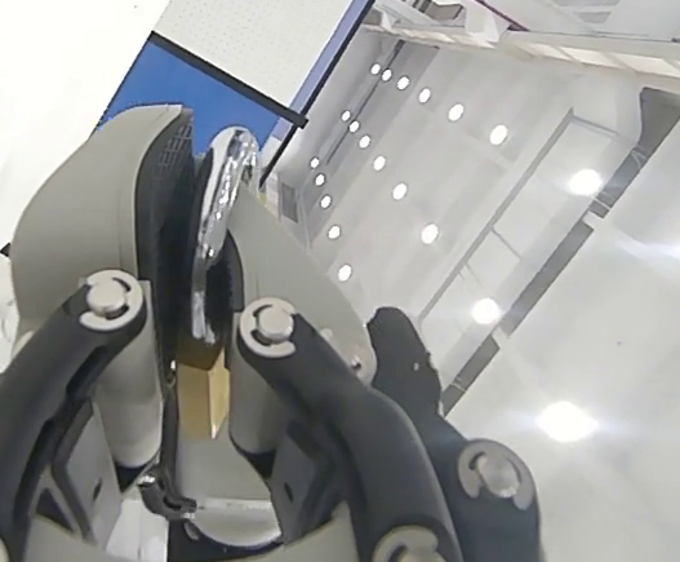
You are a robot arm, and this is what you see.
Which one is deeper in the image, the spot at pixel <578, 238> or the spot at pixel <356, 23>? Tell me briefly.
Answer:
My answer is the spot at pixel <578, 238>.
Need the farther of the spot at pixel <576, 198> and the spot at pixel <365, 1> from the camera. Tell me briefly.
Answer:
The spot at pixel <576, 198>, I'd say.
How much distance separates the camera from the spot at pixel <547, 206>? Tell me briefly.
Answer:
It's about 10.79m away.
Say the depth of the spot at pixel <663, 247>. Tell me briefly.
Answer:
Approximately 9.15m.
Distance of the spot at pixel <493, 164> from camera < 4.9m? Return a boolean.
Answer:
false
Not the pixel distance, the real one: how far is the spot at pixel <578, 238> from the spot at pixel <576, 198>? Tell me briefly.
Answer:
That's roughly 0.64m.
